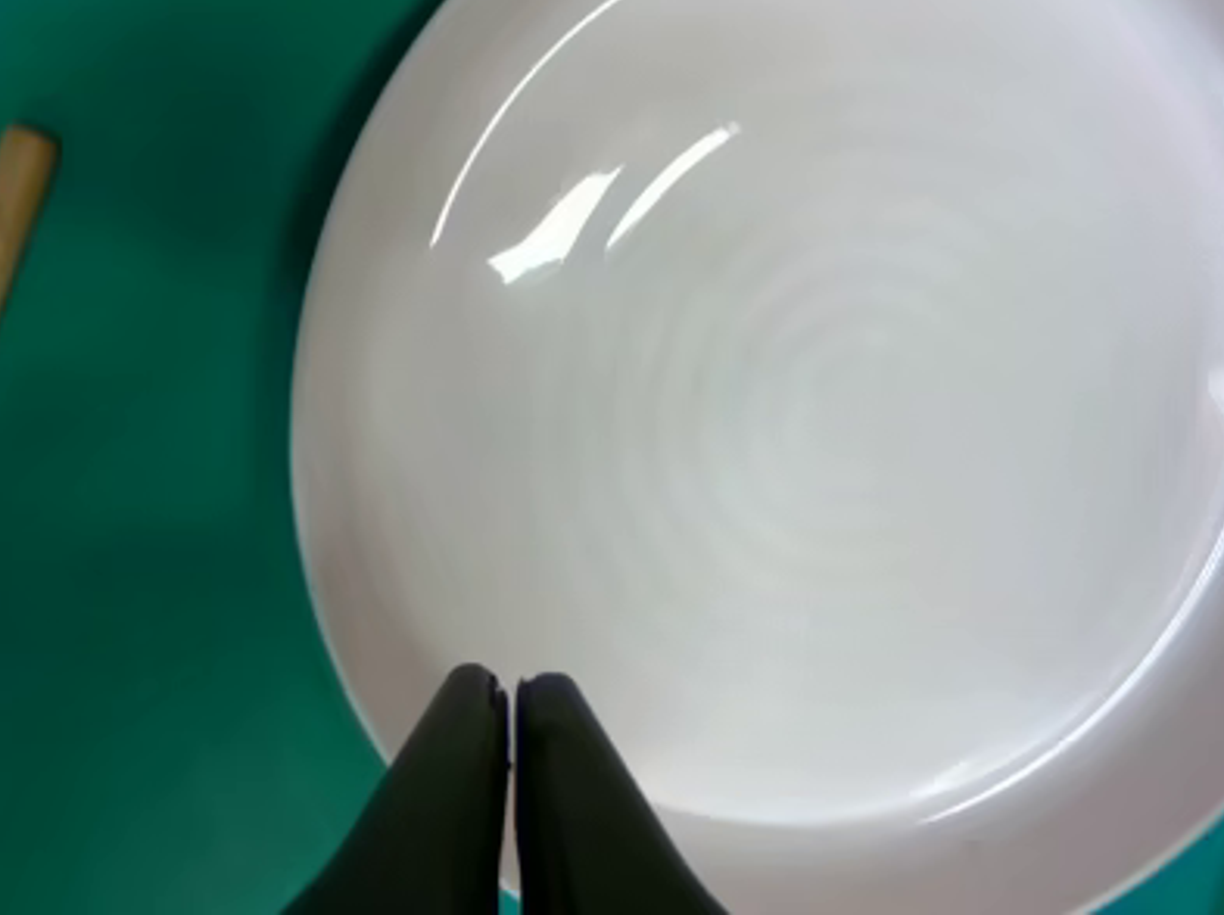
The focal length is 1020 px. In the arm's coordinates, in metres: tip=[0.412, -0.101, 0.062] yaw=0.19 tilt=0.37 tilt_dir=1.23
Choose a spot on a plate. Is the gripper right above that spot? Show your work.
Plate: pixel (867, 343)
Where the gripper would land: (432, 525)
Error right in the image ≈ 0.068 m
Error up in the image ≈ 0.028 m
Image right, in the arm's axes = (cos(yaw), sin(yaw)) = (cos(0.19), sin(0.19)) = (0.982, 0.189)
Image up, in the arm's axes = (-sin(yaw), cos(yaw)) = (-0.189, 0.982)
Move = error right · image right + error up · image up = 0.068 · (0.982, 0.189) + 0.028 · (-0.189, 0.982) = (0.061, 0.040) m
New position = tip + move = (0.412, -0.101) + (0.061, 0.040) = (0.473, -0.061) m
Distance to move = √(0.061² + 0.040²) = 0.073 m
Lined up (within 0.02 m)? 0.073 ≥ 0.02, so no
